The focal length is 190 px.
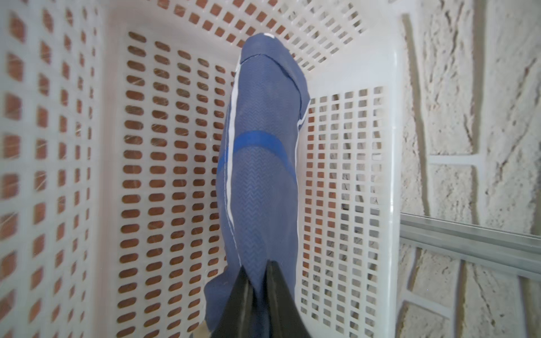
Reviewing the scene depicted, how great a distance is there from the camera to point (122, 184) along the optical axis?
12.7 centimetres

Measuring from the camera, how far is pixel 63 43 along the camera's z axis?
8.2 cm

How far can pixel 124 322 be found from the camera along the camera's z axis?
0.433 feet

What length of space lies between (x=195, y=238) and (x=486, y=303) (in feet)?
1.025

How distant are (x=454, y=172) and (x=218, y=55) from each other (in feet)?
0.931

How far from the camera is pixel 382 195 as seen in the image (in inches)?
6.61

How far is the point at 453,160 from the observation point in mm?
215

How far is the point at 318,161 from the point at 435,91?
0.457 feet

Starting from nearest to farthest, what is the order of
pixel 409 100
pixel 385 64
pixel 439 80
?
pixel 385 64 < pixel 439 80 < pixel 409 100

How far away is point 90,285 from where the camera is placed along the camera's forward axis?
0.380ft

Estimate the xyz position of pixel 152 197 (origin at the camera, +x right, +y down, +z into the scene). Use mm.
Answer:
(-82, 20, 138)

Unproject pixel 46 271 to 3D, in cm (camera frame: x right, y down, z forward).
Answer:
(-9.3, 4.2, 8.1)

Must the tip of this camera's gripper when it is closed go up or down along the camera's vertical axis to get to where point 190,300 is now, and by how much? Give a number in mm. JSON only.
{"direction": "down", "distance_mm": 53}

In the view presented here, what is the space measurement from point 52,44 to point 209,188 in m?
0.115

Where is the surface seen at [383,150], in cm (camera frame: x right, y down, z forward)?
(10.5, -1.4, 16.8)

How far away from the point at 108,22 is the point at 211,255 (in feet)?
0.564

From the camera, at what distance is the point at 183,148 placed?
0.150m

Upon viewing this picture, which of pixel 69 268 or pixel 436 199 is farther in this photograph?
pixel 436 199

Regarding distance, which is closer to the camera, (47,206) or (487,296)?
(47,206)

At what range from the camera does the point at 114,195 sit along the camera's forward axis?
125mm

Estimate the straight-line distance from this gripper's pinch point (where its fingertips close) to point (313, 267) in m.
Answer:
0.134

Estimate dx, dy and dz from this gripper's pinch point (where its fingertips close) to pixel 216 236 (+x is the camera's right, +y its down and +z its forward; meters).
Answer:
(-0.044, 0.007, 0.076)

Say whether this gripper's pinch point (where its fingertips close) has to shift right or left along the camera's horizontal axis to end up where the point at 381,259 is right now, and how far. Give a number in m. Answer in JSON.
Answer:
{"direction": "right", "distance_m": 0.103}

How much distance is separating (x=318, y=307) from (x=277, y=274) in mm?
170

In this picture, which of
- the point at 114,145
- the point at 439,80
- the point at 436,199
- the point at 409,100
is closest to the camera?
the point at 114,145

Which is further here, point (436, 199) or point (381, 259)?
point (436, 199)

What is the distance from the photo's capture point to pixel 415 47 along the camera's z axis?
0.193 m
